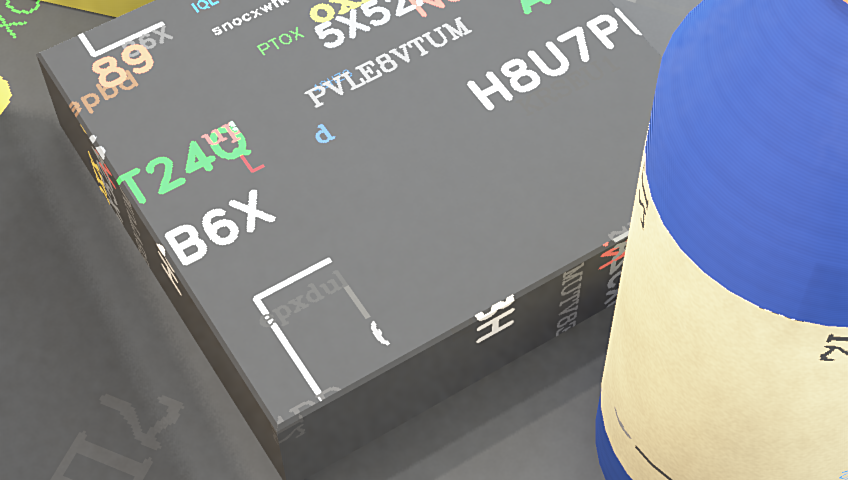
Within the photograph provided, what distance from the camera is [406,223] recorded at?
11.94 inches

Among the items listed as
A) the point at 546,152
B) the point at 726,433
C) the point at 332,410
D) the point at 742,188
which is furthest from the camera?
the point at 546,152

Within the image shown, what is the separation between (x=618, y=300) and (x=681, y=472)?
3.2 cm

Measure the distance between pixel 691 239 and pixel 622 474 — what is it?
84 mm

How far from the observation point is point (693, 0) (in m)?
0.370

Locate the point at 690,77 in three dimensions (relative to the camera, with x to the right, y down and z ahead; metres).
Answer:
(0.036, -0.022, 0.210)

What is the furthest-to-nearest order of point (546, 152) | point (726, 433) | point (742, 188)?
point (546, 152), point (726, 433), point (742, 188)

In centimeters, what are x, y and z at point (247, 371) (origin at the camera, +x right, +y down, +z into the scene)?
(-3.3, 2.4, 28.6)

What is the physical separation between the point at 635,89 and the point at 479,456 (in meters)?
0.083

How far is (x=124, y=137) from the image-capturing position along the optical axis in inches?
12.43

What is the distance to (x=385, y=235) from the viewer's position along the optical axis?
30.2 centimetres

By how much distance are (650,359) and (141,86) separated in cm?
13.1

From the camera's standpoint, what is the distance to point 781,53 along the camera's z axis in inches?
7.65

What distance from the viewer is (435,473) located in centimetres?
30.3

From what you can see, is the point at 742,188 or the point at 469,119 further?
the point at 469,119

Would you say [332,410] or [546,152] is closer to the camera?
[332,410]

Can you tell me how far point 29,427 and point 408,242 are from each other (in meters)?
0.085

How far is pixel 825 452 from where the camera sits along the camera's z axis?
9.78 inches

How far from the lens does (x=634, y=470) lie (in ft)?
0.925

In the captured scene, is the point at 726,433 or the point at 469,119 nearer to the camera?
the point at 726,433

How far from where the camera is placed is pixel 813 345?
21.9cm

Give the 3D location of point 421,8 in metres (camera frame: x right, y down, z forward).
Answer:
(-0.001, -0.050, 0.334)

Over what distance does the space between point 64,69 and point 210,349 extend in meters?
0.070
